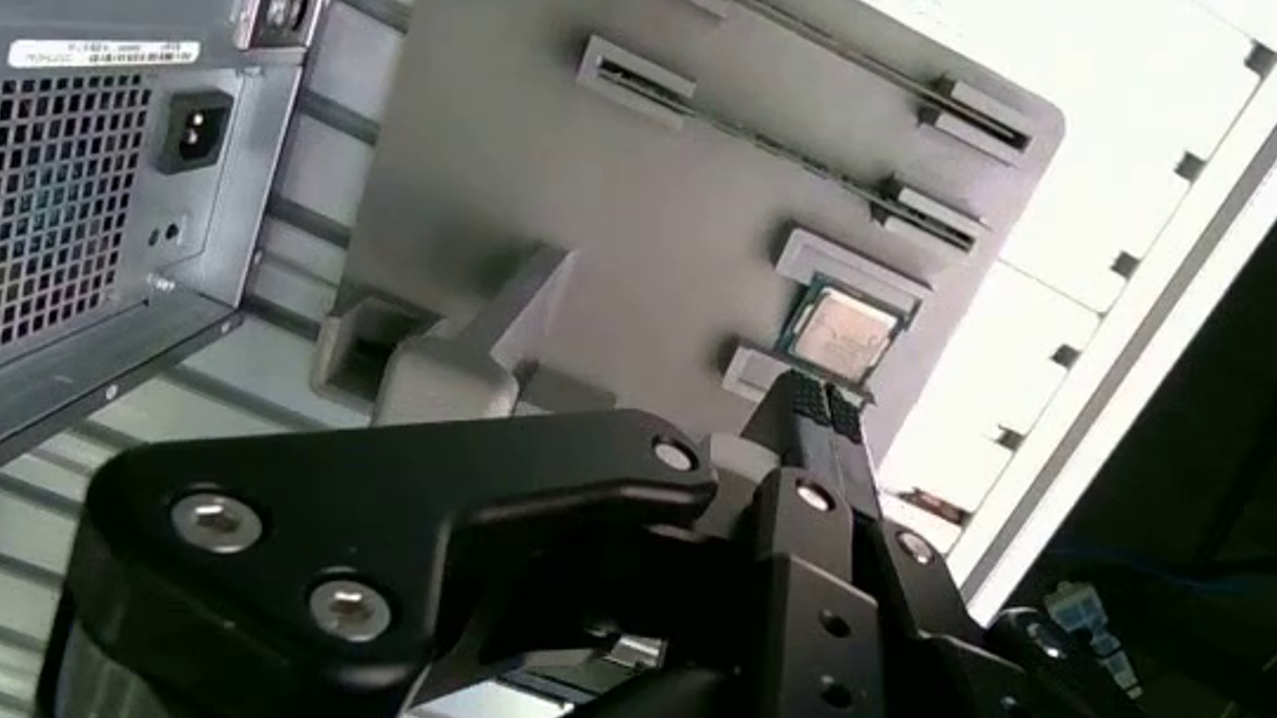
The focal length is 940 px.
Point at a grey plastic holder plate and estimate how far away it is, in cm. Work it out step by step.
Position in the image: (503, 157)
Opposite edges: (402, 65), (976, 289)
Size in pixels = sqrt((976 - 402)^2 + (289 - 65)^2) = 616 px
Actual size: about 21.6 cm
Depth = focal length * actual size / size in pixels = 940 * 21.6 / 616 = 33.0 cm
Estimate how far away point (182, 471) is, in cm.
7.5
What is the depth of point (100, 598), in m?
0.070
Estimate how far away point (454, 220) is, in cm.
33.5
